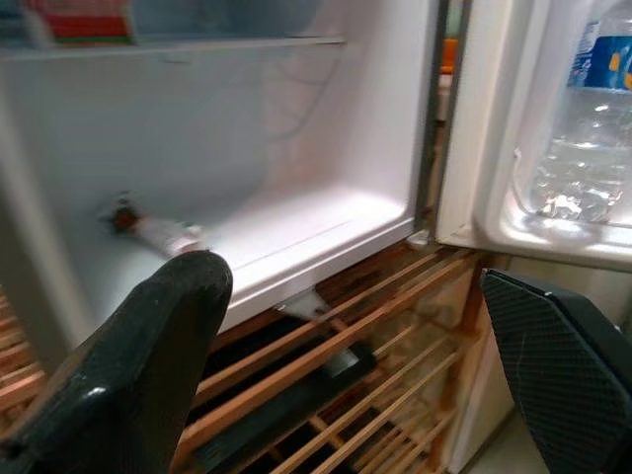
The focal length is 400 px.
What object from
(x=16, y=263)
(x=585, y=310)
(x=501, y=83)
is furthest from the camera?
(x=501, y=83)

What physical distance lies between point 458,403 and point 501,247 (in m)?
0.471

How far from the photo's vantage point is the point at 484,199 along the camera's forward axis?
383 millimetres

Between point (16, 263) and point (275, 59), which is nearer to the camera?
point (16, 263)

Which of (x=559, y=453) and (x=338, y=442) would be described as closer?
(x=559, y=453)

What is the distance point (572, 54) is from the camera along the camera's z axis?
0.328 m

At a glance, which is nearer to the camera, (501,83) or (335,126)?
(501,83)

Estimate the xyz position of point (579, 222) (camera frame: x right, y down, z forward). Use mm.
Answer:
(239, -16, 371)

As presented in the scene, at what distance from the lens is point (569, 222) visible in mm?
372

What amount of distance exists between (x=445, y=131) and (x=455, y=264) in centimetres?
15.3

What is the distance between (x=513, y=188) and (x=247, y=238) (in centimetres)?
26.3

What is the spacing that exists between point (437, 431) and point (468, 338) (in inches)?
8.89

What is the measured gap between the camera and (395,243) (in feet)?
1.628

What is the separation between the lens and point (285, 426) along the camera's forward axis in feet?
1.457

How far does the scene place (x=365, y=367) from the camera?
533 mm

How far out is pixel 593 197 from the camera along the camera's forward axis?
35.4 centimetres

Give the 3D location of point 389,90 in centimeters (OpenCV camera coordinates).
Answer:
(7.5, -16.7, 44.6)

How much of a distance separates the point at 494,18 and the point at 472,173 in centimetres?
13.8

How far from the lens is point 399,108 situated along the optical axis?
44.5 centimetres

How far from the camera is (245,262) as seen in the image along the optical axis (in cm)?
38.3

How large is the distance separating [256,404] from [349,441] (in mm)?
211

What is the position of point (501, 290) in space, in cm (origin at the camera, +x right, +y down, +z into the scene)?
(4.2, 1.2, 9.4)

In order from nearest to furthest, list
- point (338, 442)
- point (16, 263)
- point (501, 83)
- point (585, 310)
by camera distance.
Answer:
point (585, 310) < point (16, 263) < point (501, 83) < point (338, 442)
